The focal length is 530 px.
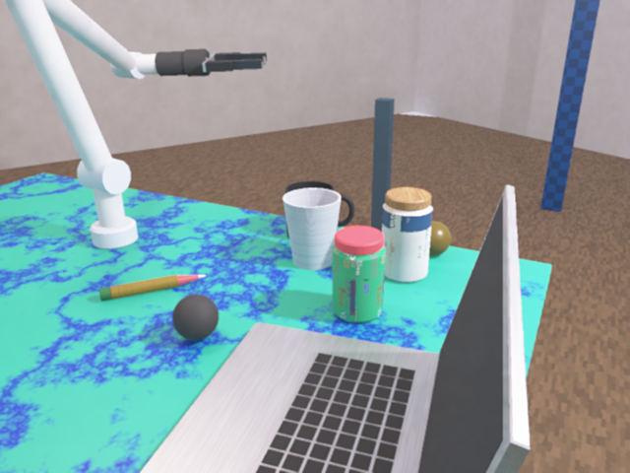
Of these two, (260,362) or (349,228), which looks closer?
(260,362)

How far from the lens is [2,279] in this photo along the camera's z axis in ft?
2.682

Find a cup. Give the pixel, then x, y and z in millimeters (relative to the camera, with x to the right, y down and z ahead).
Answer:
(312, 226), at (-4, -15, 793)

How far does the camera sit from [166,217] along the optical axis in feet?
3.450

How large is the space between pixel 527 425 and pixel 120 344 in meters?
0.546

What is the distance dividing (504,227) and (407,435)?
0.702 feet

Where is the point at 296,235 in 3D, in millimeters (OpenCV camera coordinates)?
(-28, -2, 810)

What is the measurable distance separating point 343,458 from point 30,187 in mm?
1078

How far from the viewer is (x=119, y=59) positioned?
1.124 m

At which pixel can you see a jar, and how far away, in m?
[407, 234], 0.753 m

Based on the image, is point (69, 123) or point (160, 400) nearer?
point (160, 400)

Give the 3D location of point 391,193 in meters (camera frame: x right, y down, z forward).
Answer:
(0.111, -0.062, 0.769)

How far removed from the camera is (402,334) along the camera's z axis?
667 millimetres

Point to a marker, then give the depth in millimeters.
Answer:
(146, 286), 762 millimeters

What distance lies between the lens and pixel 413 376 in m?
0.572

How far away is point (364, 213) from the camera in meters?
2.779

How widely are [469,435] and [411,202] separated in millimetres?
473

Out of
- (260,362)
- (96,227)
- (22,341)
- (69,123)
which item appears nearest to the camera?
(260,362)

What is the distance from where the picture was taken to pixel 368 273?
659 millimetres

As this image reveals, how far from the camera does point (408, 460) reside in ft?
1.533
